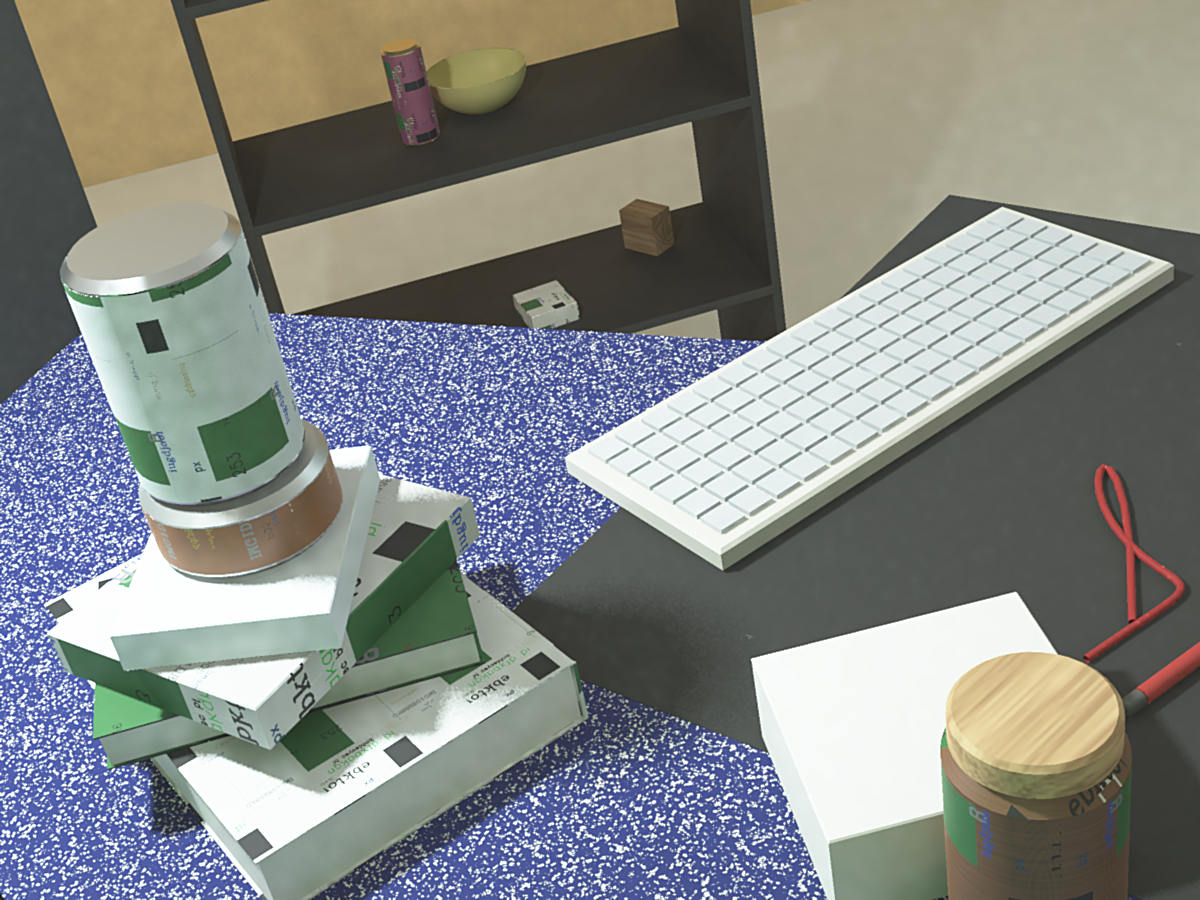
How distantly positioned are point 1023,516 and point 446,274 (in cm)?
178.1

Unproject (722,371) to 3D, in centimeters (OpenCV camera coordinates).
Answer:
(7.1, -4.5, 94.7)

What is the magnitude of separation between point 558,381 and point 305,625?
343 mm

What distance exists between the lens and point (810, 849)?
656mm

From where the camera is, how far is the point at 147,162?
3.84 metres

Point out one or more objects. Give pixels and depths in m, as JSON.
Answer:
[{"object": "keyboard", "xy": [862, 382], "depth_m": 0.909}]

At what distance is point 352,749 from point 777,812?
183 mm

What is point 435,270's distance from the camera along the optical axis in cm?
319.8

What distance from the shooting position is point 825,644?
2.277 ft

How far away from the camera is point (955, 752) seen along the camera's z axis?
539 mm

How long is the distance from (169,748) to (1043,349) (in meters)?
0.51

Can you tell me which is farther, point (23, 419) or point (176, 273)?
point (23, 419)

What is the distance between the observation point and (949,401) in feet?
2.91

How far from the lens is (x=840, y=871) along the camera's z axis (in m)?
0.61

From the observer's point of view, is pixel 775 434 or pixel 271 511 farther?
pixel 775 434

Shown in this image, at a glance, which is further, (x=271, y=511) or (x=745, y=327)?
(x=745, y=327)

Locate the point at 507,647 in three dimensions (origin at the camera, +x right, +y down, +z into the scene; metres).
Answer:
(-0.042, 0.090, 0.745)

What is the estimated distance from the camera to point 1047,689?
0.54m
